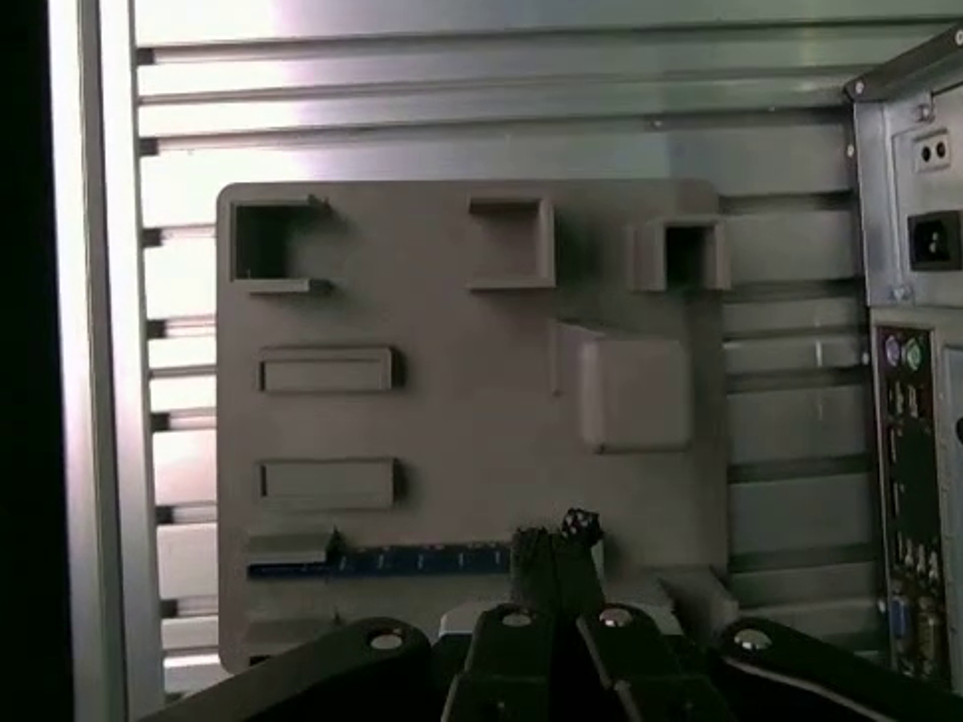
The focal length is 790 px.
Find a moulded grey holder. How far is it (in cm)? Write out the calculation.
Location: (457, 363)
Opposite edges: (219, 427), (722, 422)
Size in the image = √((722 - 219)² + (427 - 422)²) = 503 px
Actual size ≈ 21.4 cm
Distance from the camera = focal length × actual size / size in the image = 790 × 21.4 / 503 = 33.6 cm
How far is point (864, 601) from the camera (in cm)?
34.7
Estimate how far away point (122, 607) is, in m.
0.331
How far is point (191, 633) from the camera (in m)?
0.332
